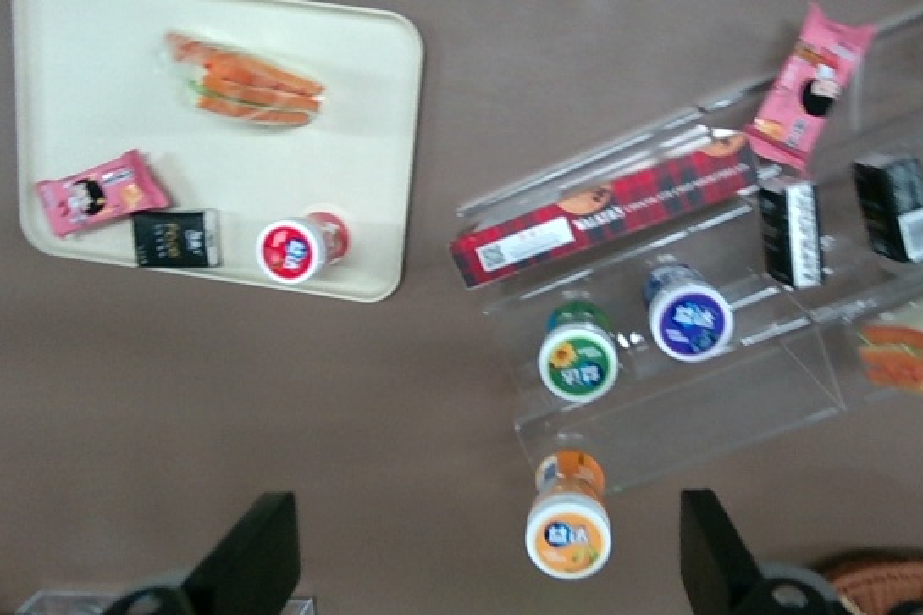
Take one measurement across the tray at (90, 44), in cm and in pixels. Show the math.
True span: about 38.4 cm
Edge pixels: (16, 109), (412, 161)
Span in pixels = sqrt((412 - 16)^2 + (161 - 109)^2) = 399 px
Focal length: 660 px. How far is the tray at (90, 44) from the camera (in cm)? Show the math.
Depth = focal length * true span / span in pixels = 660 * 38.4 / 399 = 63.5 cm
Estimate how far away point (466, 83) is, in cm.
59.0
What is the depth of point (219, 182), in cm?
62.1
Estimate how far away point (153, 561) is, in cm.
70.8
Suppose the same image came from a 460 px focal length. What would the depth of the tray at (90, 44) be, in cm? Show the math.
Depth = focal length * true span / span in pixels = 460 * 38.4 / 399 = 44.3 cm
